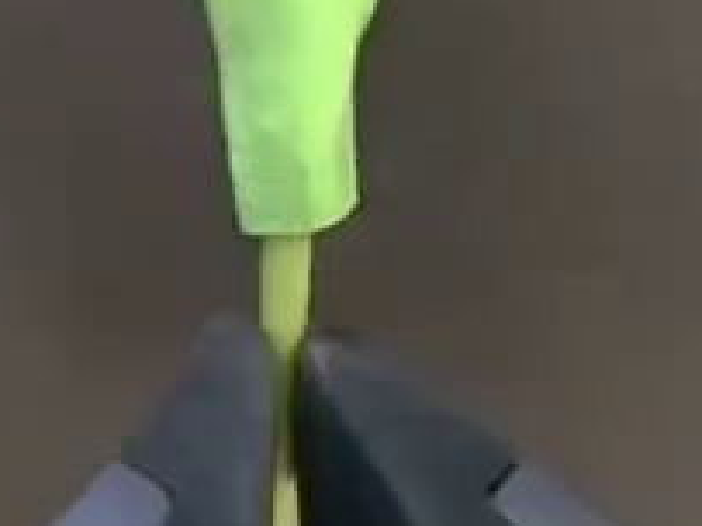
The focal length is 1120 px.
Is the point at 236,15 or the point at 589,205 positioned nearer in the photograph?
the point at 236,15

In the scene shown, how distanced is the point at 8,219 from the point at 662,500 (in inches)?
3.74

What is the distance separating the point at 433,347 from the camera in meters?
0.153

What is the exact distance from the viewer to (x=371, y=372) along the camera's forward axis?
91mm

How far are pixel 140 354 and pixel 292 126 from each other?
6.7 centimetres

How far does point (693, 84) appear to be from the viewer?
0.145 m

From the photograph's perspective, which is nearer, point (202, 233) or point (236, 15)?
point (236, 15)

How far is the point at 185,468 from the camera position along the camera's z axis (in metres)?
0.072

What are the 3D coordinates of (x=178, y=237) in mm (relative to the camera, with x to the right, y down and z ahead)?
(-24, -4, 151)

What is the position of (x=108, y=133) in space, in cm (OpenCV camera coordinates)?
(-3.3, -1.8, 14.9)

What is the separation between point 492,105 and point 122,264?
0.054 meters

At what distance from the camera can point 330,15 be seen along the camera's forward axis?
96mm

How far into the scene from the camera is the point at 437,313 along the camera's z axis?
152 millimetres

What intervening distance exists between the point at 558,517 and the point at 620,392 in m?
0.086

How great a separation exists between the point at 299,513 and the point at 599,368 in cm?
6.9

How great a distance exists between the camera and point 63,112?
0.148 meters

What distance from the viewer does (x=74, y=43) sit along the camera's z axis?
146 millimetres

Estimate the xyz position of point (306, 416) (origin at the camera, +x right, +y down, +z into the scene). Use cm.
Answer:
(-0.4, 1.2, 9.0)

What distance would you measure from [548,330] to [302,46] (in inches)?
2.72

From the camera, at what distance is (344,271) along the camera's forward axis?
15.1 cm
